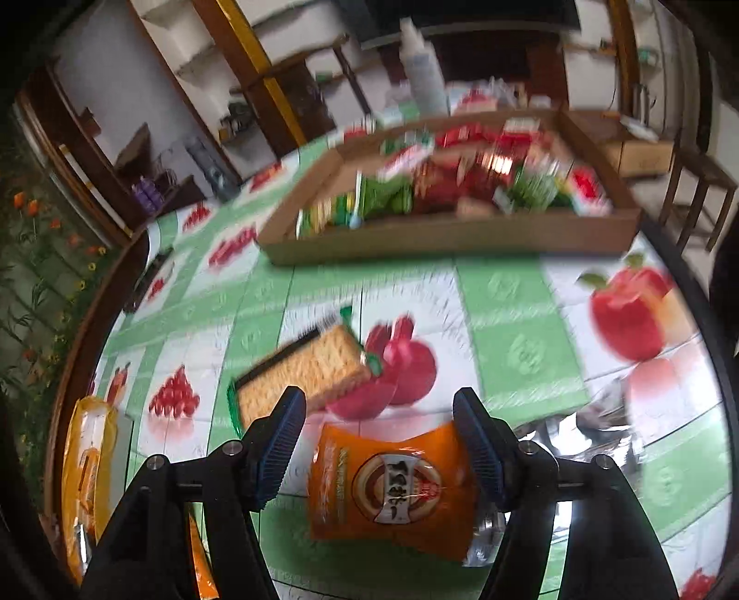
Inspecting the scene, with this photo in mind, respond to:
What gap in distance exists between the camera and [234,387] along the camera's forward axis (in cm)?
17.1

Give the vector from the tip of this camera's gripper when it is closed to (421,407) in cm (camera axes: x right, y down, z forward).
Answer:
(2.3, 1.1, 1.5)

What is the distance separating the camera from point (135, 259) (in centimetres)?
101.6

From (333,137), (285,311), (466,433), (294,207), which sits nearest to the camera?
(466,433)

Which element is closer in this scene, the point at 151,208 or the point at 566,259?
the point at 566,259

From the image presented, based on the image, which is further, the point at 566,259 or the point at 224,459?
the point at 566,259

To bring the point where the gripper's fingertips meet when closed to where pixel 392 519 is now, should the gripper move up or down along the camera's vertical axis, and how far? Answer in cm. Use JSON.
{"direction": "down", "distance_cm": 4.9}

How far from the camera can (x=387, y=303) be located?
0.191 m

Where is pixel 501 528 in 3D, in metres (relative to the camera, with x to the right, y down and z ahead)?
(0.049, 0.083, 0.081)

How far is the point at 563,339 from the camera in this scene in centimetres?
13.4

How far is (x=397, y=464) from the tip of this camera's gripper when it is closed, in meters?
0.034

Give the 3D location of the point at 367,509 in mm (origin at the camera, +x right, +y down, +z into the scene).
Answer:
(-4, 84, 104)

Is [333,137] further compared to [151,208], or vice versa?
[151,208]

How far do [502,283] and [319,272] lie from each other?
145 mm

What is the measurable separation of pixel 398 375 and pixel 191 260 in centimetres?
39.5

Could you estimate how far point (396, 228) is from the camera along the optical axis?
181 millimetres

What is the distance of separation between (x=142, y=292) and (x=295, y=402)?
1.724 ft

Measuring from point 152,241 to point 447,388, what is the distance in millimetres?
707

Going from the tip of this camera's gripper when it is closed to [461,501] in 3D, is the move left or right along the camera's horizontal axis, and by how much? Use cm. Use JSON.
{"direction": "right", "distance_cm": 3.3}

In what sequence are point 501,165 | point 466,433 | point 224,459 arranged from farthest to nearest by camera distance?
point 501,165, point 466,433, point 224,459

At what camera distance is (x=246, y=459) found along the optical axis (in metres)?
0.069

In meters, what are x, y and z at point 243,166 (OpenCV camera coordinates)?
(-0.708, -0.804, 1.234)

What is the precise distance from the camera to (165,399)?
0.218m

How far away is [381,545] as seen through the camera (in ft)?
0.352

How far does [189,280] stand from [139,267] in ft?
3.874

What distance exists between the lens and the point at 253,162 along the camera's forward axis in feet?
4.151

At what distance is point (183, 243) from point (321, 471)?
53.0cm
